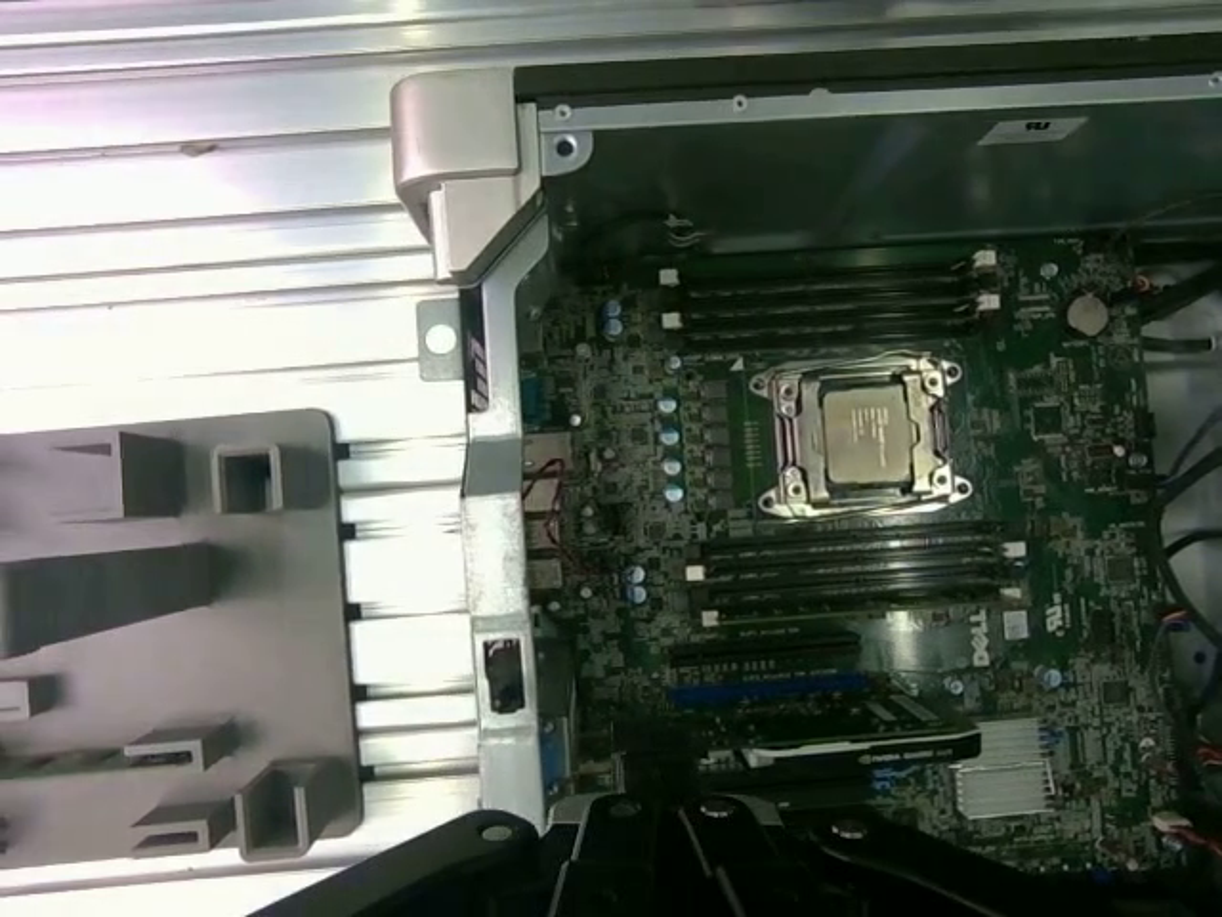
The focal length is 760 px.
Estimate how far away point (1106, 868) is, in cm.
35.6
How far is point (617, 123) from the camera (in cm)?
21.2
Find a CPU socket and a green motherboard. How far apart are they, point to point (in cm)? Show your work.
CPU socket: pixel (863, 430), depth ≈ 35.2 cm
Green motherboard: pixel (655, 447), depth ≈ 35.7 cm
Gap in the image plane ≈ 9.7 cm
Depth gap = 35.7 - 35.2 = 0.5 cm
Straight-line distance = √(gap in the image plane² + depth gap²) = √(9.7² + 0.5²) = 9.7 cm
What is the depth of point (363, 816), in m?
0.367
